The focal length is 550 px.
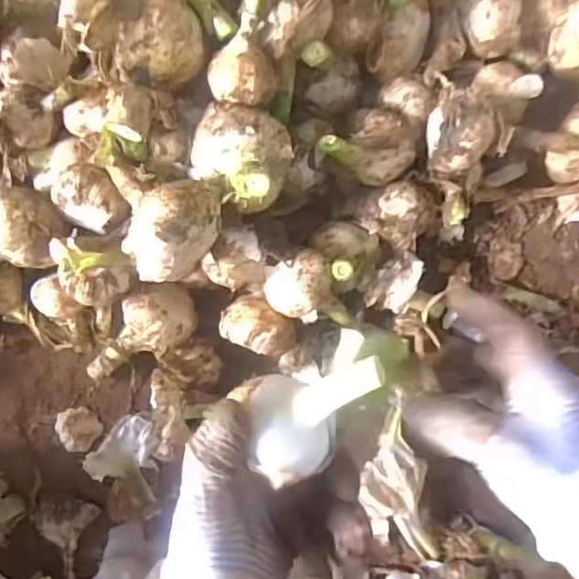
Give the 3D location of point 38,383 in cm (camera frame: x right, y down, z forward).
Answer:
(-20.9, 7.9, 44.6)

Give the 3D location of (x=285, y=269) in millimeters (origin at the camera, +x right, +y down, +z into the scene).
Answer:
(-3, -13, 397)

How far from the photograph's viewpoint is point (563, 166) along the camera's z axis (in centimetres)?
41.9

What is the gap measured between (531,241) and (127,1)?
13.19 inches

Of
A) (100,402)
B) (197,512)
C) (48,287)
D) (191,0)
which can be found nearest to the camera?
(197,512)

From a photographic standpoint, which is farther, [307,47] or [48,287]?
[48,287]

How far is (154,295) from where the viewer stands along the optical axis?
1.333 ft

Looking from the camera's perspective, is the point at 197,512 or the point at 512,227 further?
the point at 512,227

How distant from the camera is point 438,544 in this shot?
430 millimetres

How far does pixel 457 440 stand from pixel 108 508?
293 mm

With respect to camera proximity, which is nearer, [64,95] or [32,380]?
[64,95]

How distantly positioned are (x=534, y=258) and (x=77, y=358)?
0.378 metres

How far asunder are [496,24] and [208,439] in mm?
336

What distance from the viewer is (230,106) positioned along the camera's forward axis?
35.8cm

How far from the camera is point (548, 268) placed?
1.477 ft

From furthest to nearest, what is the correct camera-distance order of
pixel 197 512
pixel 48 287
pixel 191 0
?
1. pixel 48 287
2. pixel 191 0
3. pixel 197 512

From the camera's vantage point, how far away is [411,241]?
41.1 cm

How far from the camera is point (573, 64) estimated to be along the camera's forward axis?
0.412 metres

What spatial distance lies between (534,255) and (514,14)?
0.567ft

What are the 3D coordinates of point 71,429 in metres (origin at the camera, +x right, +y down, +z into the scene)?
(-0.180, 0.116, 0.441)

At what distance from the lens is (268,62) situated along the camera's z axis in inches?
14.37

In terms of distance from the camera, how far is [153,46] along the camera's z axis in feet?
1.116

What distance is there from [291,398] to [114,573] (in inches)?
9.85
